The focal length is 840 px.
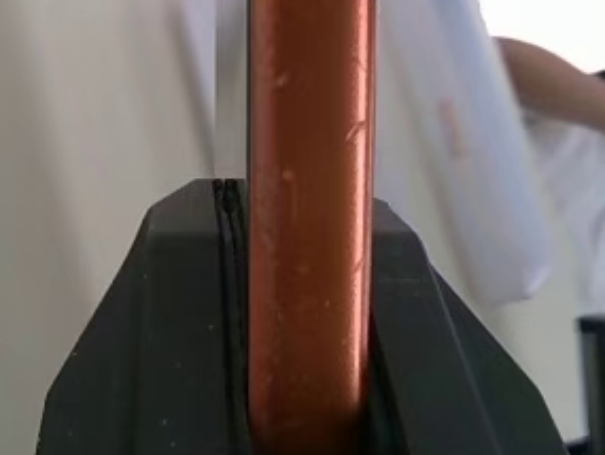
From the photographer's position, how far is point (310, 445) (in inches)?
2.55

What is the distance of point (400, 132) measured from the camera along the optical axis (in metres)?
0.408

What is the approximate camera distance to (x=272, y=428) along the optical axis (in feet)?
0.211

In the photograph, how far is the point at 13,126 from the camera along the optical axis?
0.532 feet

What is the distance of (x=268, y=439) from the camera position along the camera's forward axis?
0.064 m

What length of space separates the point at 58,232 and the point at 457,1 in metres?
0.394

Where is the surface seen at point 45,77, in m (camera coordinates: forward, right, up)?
(0.175, -0.056, 0.033)

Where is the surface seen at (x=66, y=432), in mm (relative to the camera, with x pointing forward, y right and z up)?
(60, -17, -15)

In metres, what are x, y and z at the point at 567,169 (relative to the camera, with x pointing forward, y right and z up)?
(1.074, 0.321, 0.076)

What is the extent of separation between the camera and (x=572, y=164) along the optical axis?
1075mm

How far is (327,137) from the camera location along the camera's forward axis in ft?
0.202

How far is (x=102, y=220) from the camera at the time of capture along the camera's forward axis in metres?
0.182

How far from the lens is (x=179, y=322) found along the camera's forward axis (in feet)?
0.226
